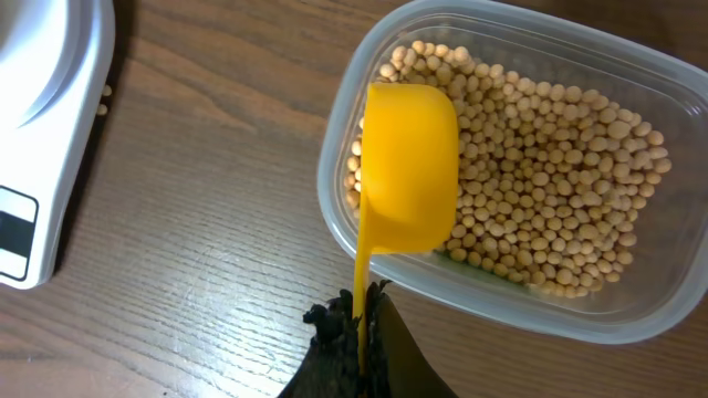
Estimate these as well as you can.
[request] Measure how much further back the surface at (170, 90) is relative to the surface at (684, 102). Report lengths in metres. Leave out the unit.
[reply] 0.077
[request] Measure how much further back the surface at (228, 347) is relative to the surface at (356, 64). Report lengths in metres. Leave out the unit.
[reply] 0.084
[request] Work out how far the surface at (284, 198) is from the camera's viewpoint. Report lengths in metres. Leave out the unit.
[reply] 0.220
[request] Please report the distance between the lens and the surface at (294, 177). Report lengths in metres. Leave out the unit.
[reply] 0.219
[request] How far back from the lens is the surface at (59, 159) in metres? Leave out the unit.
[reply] 0.204
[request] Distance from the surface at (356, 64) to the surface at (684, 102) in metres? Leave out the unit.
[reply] 0.133
